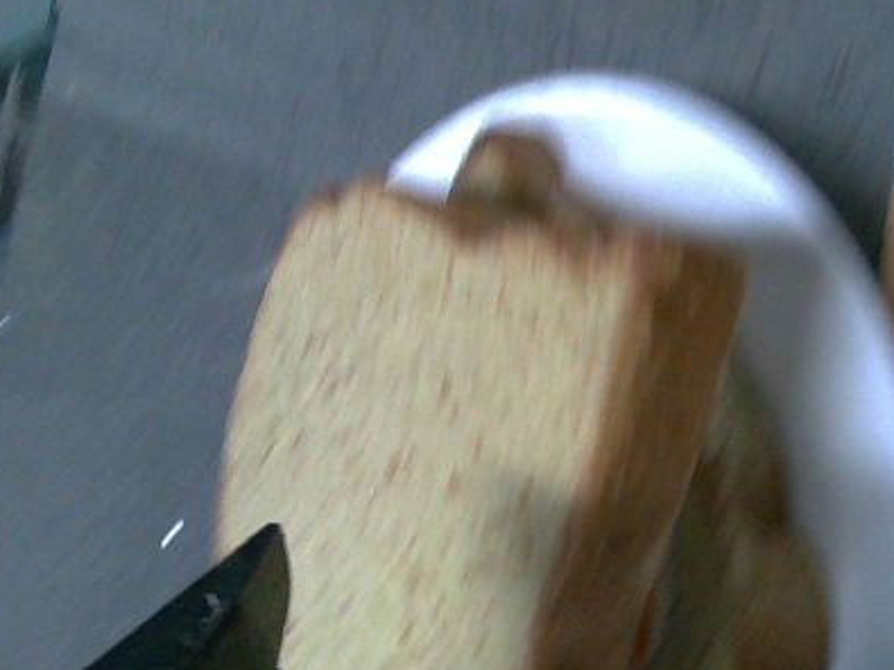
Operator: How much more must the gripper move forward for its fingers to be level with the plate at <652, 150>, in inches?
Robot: 4.5 in more.
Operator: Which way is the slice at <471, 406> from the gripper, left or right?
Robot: Hmm, left.
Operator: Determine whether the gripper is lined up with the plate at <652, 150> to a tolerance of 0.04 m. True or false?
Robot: true
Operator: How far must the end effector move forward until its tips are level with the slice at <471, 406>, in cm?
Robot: 5.1 cm in the pointing direction.
